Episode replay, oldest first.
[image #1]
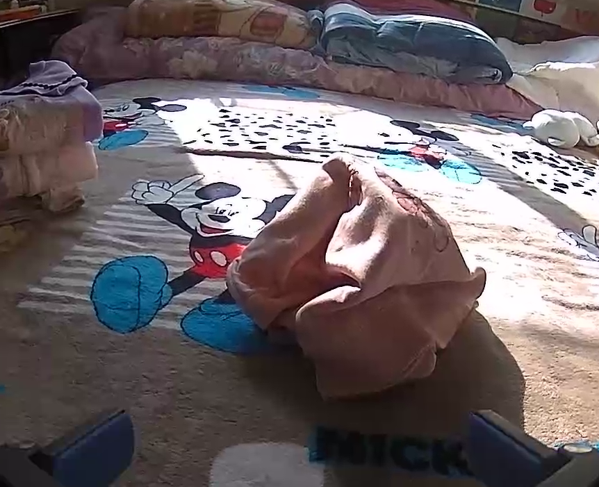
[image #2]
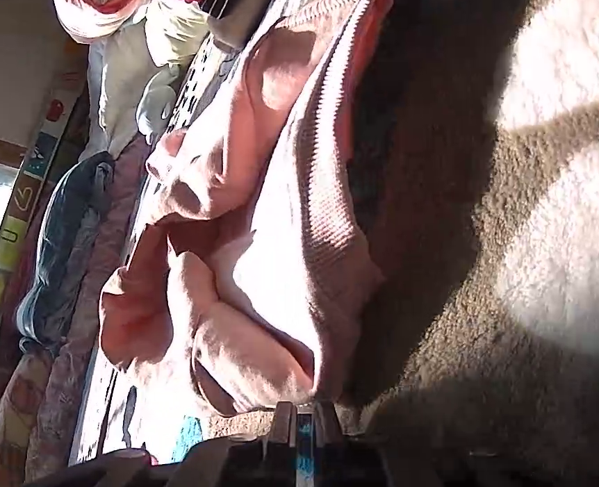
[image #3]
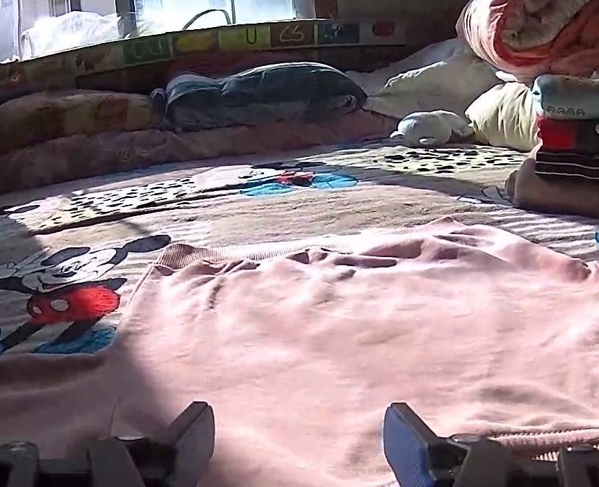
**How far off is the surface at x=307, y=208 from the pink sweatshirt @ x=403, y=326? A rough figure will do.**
approx. 0.3 m

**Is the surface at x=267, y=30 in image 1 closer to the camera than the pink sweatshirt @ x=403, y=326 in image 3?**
no

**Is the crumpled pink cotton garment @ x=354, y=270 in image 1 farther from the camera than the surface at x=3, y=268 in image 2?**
no

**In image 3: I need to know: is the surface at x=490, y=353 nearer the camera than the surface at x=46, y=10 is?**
yes

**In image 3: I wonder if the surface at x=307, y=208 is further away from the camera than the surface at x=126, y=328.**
yes

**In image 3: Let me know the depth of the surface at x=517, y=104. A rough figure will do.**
approx. 1.1 m

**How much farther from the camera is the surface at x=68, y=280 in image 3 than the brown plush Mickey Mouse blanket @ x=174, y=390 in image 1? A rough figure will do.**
0.1 m

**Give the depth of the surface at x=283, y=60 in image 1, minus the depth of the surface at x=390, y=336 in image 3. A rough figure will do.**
1.1 m

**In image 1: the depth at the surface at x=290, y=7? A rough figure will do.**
approx. 1.5 m

